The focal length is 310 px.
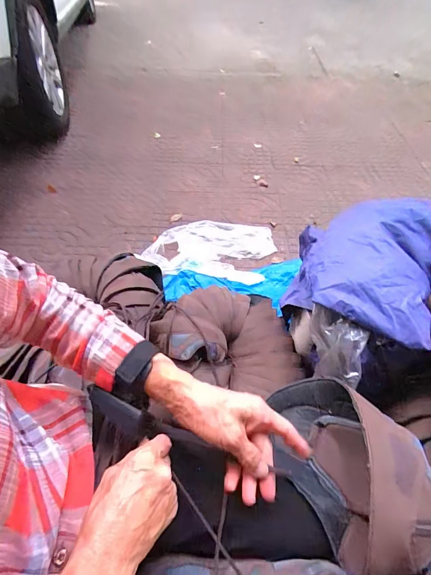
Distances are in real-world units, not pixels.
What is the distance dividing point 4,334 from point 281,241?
40.70 inches

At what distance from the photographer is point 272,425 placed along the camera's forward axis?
1.057 ft

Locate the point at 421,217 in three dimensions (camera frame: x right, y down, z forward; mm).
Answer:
(459, -155, 699)

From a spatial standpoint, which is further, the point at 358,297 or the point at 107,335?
the point at 358,297

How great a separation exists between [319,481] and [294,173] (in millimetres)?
1456

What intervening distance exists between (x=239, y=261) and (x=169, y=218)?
0.355 m

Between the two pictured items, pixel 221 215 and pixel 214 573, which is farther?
pixel 221 215

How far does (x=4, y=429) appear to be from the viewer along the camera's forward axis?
0.200 metres

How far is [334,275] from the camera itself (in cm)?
61.8

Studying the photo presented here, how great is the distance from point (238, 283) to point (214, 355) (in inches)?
17.02

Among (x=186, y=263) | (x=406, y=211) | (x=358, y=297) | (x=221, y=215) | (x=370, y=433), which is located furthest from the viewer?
(x=221, y=215)

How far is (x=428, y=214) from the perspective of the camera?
2.296 ft

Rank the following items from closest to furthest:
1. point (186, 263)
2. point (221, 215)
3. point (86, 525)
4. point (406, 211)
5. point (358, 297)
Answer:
point (86, 525) < point (358, 297) < point (406, 211) < point (186, 263) < point (221, 215)

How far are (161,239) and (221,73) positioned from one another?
2.012 m

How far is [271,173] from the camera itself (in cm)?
159.6

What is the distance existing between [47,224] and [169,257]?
0.581 metres

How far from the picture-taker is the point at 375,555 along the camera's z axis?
27.8 cm

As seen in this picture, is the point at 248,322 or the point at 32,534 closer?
the point at 32,534

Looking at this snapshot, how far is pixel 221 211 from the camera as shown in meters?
1.309

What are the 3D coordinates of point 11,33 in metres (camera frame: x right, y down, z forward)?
(-0.792, -0.987, 1.221)

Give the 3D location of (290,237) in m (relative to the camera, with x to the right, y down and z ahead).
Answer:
(0.288, -0.190, 1.196)

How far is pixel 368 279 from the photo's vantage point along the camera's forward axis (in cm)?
59.6

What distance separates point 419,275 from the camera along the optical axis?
0.607m
